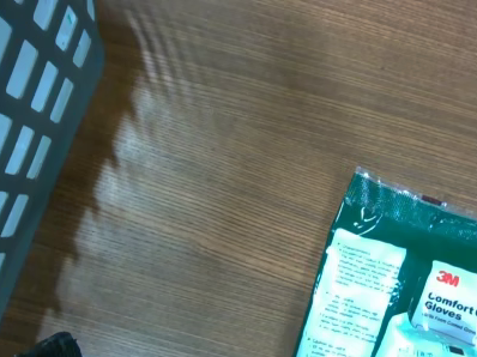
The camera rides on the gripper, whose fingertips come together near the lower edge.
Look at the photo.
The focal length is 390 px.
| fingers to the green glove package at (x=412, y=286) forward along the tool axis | 15.1 centimetres. |
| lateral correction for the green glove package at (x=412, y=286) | Right. |
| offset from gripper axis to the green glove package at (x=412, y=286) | Right by 8.9 centimetres, down by 9.1 centimetres. |
